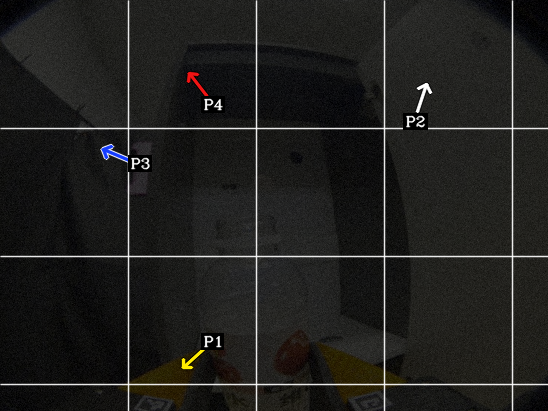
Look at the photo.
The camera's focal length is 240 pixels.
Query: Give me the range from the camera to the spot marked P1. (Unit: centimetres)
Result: 9.8
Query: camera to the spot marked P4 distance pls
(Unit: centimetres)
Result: 43.1
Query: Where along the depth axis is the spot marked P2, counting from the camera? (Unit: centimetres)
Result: 28.3
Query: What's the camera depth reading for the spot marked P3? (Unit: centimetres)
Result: 99.8
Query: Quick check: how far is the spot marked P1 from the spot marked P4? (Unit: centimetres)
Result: 57.4
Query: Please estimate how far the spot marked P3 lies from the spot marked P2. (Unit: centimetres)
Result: 136.8
